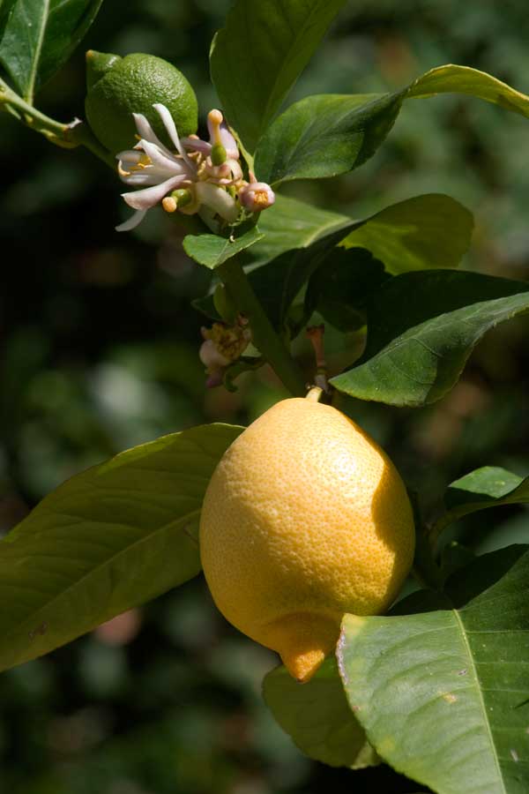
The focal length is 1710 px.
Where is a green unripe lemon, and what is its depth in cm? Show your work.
Pixel: (135, 97)
Edges: (87, 90), (197, 105)
Size in the image = √((197 − 87)² + (105 − 90)²) = 111 px
Physical size ≈ 3.7 cm
Depth = focal length × physical size ÷ size in the image = 1710 × 3.7 ÷ 111 = 57.0 cm
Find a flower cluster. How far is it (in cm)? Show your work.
Pixel: (189, 175)
Edges: (116, 155), (273, 196)
Size in the image = √((273 − 116)² + (196 − 155)²) = 162 px
Physical size ≈ 5.5 cm
Depth = focal length × physical size ÷ size in the image = 1710 × 5.5 ÷ 162 = 58.1 cm
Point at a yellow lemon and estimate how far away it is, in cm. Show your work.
Pixel: (303, 530)
Edges: (293, 673), (314, 400)
Size in the image = √((314 − 293)² + (673 − 400)²) = 274 px
Physical size ≈ 8.5 cm
Depth = focal length × physical size ÷ size in the image = 1710 × 8.5 ÷ 274 = 53.0 cm
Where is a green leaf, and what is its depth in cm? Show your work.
Pixel: (324, 136)
Edges: (255, 164), (399, 106)
Size in the image = √((399 − 255)² + (164 − 106)²) = 155 px
Physical size ≈ 5.4 cm
Depth = focal length × physical size ÷ size in the image = 1710 × 5.4 ÷ 155 = 59.6 cm
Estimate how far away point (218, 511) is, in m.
0.538
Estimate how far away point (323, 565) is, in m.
0.525
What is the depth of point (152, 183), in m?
0.579
